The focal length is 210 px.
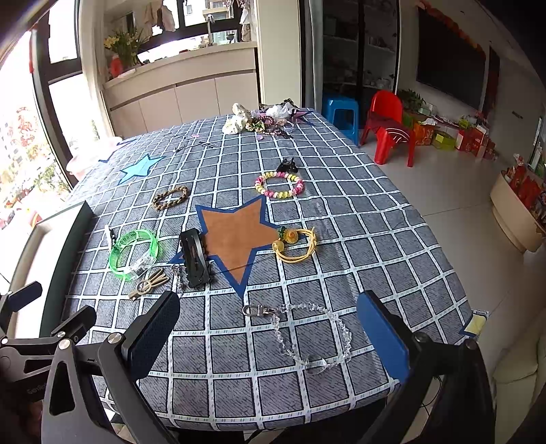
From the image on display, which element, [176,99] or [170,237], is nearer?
[170,237]

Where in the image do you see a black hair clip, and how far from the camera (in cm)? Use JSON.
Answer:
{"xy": [195, 257], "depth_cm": 23.0}

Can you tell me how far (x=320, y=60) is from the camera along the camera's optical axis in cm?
98.9

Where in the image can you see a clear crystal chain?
[307, 335]

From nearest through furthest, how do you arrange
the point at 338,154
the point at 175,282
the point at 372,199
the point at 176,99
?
the point at 175,282, the point at 372,199, the point at 338,154, the point at 176,99

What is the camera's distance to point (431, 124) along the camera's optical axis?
5.064 feet

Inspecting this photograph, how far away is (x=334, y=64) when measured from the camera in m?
1.277

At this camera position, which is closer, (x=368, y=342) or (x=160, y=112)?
(x=368, y=342)

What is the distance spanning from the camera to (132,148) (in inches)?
20.56

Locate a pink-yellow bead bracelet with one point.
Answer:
(279, 185)

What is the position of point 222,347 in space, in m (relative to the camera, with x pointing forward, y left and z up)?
(0.168, 0.041, -0.103)

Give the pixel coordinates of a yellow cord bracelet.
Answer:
(295, 244)

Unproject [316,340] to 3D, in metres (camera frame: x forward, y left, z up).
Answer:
(0.169, -0.044, -0.097)

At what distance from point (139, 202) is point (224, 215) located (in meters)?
0.174

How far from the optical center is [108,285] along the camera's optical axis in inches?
8.21

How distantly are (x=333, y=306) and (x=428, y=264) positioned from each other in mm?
140

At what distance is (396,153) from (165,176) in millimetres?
1901

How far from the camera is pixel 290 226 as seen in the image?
263 millimetres

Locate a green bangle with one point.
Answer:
(134, 250)

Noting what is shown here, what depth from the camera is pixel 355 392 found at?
129 mm

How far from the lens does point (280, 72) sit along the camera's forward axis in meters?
1.065

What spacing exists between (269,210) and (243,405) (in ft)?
0.754
